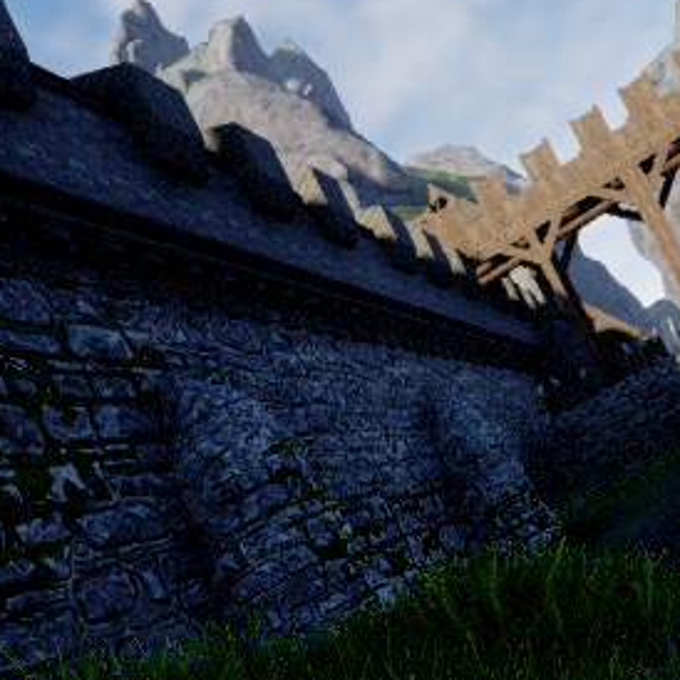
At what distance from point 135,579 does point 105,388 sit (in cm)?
286

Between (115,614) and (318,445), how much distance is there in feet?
21.7

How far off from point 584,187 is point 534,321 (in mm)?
10289

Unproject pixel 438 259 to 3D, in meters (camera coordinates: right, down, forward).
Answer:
(3.32, -2.45, 26.53)

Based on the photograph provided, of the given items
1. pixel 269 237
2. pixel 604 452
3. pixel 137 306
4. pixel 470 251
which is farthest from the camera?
pixel 470 251

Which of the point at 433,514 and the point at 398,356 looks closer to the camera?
the point at 433,514

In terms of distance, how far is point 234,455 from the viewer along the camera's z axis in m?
11.6

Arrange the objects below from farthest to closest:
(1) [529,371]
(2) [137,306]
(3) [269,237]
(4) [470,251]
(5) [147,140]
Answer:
(1) [529,371]
(4) [470,251]
(3) [269,237]
(5) [147,140]
(2) [137,306]

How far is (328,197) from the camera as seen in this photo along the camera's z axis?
20553mm

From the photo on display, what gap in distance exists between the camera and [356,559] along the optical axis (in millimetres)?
11362

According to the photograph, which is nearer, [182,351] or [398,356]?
[182,351]

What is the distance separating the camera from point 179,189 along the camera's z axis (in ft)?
51.0

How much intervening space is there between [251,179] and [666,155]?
16.4 metres

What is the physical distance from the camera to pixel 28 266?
1185 cm

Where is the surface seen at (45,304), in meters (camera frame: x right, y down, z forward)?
(-3.84, -0.34, 11.68)

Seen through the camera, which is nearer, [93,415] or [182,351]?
[93,415]

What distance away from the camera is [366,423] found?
58.5 ft

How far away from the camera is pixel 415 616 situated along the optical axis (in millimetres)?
6012

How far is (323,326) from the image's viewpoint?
1880cm

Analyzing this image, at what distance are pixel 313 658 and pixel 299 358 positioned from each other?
10725 millimetres

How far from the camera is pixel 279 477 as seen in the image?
11550 mm

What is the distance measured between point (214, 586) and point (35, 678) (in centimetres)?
311

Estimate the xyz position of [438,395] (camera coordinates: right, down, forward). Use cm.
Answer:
(278, 165, 2198)
